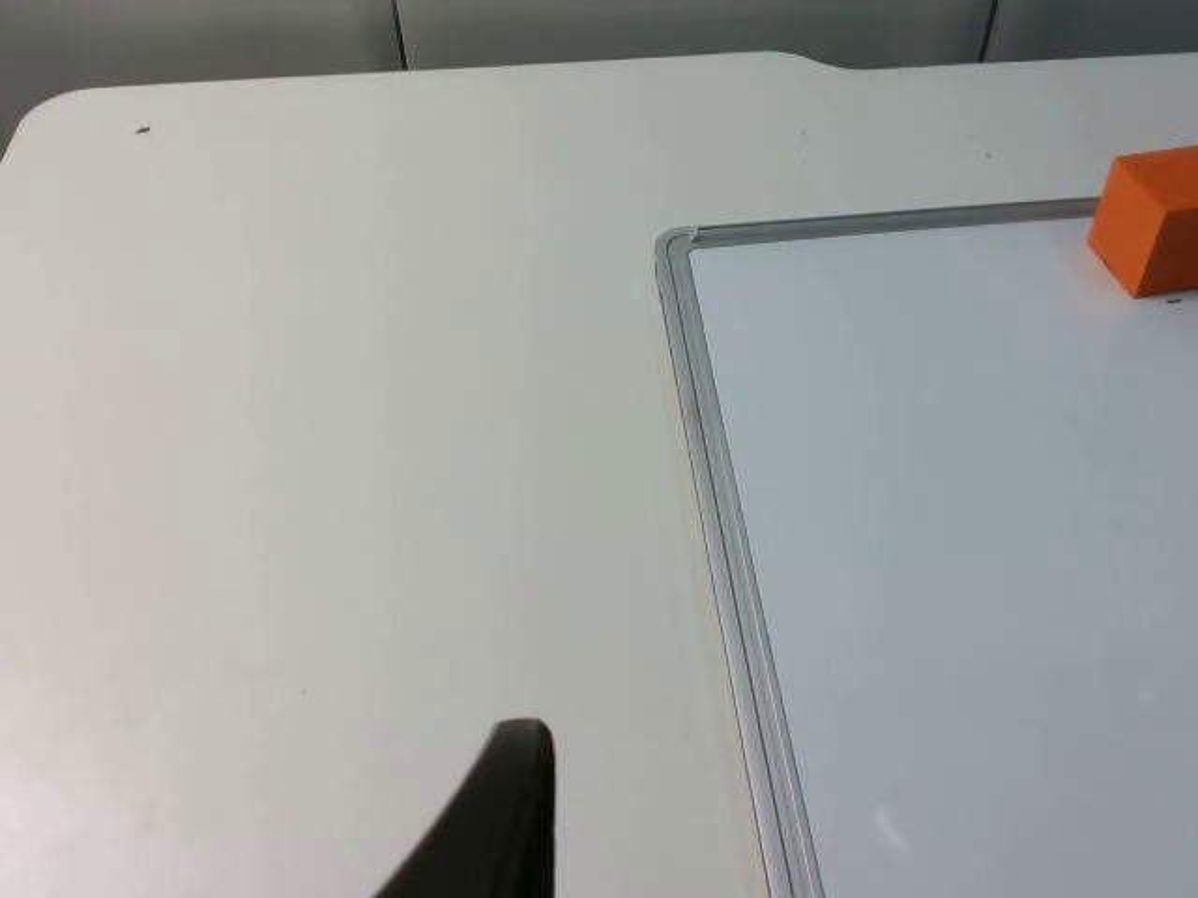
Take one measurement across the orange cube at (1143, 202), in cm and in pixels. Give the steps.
Real size ≈ 6.8 cm
Edge pixels: (1143, 152), (1143, 296)
Size in pixels = 296 - 152 = 144 px
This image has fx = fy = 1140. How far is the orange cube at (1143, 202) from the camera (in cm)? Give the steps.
Depth = focal length * real size / size in pixels = 1140 * 6.8 / 144 = 53.8 cm
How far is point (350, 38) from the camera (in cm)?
77.6
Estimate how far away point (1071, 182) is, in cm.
64.0
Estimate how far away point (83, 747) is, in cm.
42.4
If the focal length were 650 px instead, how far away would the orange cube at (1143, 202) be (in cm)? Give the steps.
Depth = focal length * real size / size in pixels = 650 * 6.8 / 144 = 30.7 cm
